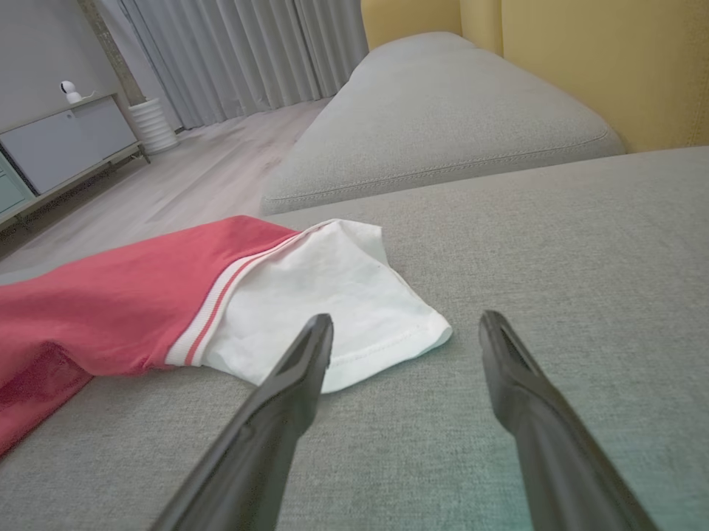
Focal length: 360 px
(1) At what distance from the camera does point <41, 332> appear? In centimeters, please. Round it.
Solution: The depth is 21 cm.
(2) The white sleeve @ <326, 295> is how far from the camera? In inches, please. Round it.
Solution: It's about 8 in away.
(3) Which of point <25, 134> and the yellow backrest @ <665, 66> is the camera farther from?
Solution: My answer is point <25, 134>.
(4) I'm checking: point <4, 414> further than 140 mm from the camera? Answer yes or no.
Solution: Yes.
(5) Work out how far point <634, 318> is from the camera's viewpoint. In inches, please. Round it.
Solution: I'd estimate 6 in.
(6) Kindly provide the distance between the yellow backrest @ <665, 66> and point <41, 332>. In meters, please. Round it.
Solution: About 0.63 m.
